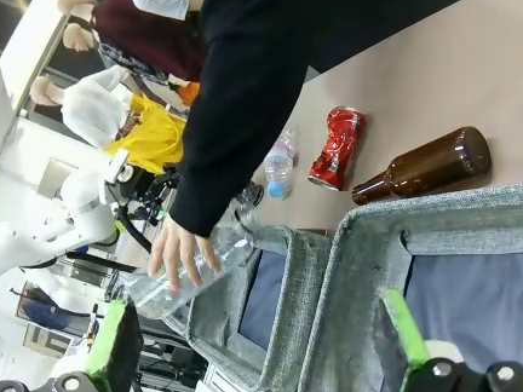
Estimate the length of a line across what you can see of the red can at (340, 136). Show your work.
Physical span ≈ 12.7 cm
Opposite edges: (324, 186), (350, 107)
Span in the image = √((350 - 324)² + (186 - 107)²) = 83 px
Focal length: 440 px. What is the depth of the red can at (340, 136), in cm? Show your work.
Depth = focal length × physical span / span in the image = 440 × 12.7 / 83 = 67.3 cm
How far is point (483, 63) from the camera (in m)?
0.455
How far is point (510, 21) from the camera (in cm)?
42.8
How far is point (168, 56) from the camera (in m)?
2.168
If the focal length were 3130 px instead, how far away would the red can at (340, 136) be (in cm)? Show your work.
Depth = focal length × physical span / span in the image = 3130 × 12.7 / 83 = 478.9 cm
